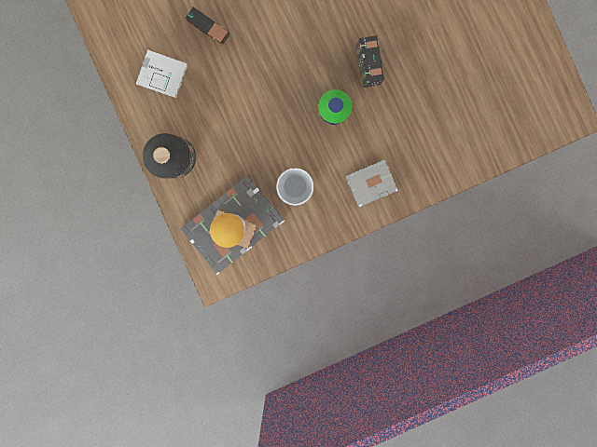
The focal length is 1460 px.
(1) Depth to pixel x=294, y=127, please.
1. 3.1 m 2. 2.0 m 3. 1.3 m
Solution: 1
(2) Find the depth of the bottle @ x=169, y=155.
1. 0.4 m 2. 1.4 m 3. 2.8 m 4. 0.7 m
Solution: 3
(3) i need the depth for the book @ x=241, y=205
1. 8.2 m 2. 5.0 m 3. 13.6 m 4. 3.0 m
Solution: 4
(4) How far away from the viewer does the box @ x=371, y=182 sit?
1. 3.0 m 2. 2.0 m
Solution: 1
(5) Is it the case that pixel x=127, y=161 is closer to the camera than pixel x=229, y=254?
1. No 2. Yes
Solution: 1
